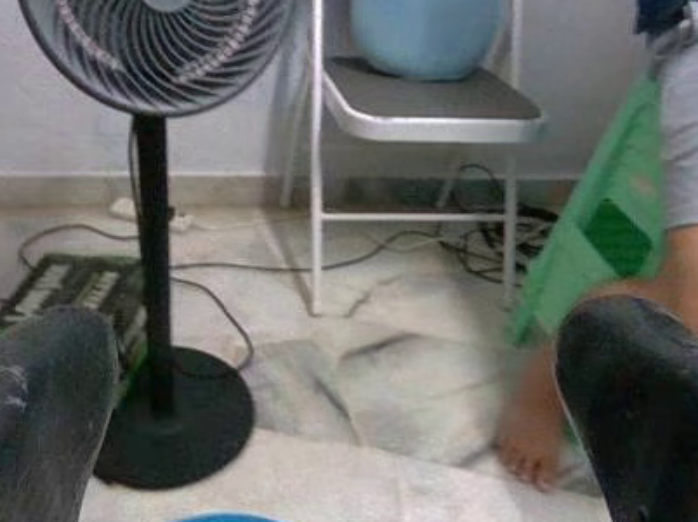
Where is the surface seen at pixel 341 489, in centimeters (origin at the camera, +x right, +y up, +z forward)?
(-1.3, -33.2, 100.7)

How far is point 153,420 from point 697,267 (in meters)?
0.754

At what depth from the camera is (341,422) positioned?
111.3cm

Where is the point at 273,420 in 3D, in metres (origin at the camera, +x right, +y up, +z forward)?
(-0.120, -0.253, 1.097)

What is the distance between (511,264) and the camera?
4.631 feet

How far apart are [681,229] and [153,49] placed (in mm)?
577

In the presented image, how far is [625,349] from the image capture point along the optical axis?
88 mm

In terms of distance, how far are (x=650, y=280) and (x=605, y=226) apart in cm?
33.8

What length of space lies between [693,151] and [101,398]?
817mm

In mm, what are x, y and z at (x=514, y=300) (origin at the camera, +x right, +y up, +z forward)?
(321, -80, 1406)

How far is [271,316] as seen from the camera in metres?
1.296

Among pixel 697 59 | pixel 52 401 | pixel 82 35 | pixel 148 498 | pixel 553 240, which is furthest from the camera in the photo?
pixel 553 240

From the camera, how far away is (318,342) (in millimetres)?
1256

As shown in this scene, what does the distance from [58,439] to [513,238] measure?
1.379m

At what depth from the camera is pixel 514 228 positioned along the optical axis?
140.4 centimetres

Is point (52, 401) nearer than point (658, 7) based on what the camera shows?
Yes

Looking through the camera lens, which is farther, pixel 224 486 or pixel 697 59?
pixel 224 486

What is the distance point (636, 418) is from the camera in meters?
0.083

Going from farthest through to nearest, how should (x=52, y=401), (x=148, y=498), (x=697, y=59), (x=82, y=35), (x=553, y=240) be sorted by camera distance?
1. (x=553, y=240)
2. (x=148, y=498)
3. (x=697, y=59)
4. (x=82, y=35)
5. (x=52, y=401)

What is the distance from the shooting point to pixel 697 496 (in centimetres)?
7.2

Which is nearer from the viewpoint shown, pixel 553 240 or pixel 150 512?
pixel 150 512

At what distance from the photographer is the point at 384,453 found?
1076mm
